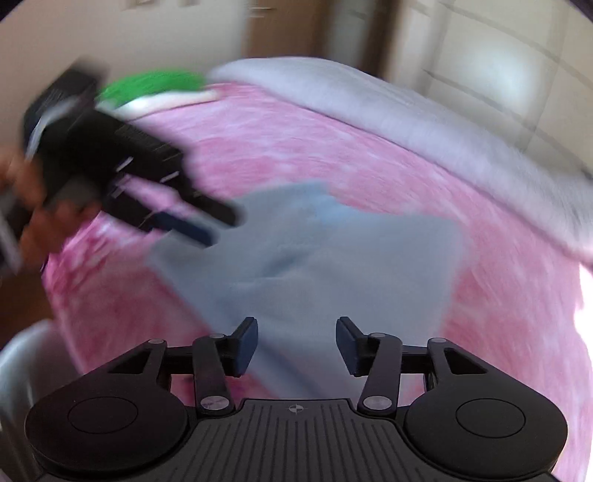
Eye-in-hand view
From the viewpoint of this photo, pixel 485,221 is 49.5 centimeters away.
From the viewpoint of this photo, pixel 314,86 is 78.7 centimeters away.
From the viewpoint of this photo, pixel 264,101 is 80.1 centimeters away.
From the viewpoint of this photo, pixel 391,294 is 28.0 centimeters away.
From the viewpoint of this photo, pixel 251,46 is 153.1 centimeters away.
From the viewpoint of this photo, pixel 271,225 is 33.0 centimeters away.
